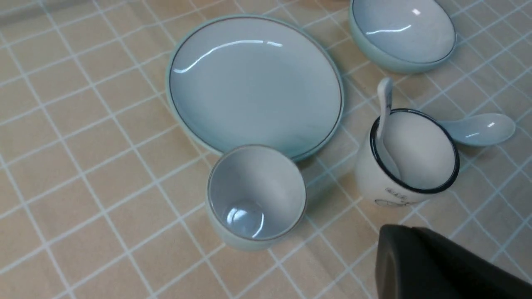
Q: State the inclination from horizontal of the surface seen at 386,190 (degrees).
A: 85 degrees
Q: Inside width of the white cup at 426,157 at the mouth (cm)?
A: 7.1cm
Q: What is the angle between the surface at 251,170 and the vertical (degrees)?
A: 11 degrees
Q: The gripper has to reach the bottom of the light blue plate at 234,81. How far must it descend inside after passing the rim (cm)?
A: 1.4cm
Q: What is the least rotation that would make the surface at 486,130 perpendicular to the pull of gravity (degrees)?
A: 30 degrees
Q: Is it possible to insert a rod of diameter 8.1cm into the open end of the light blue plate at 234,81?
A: yes
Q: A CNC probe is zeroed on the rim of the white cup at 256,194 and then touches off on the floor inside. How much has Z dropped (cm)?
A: 7.2cm
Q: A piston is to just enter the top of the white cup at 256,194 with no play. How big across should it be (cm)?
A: 6.7cm
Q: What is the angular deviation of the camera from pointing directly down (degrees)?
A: 30 degrees
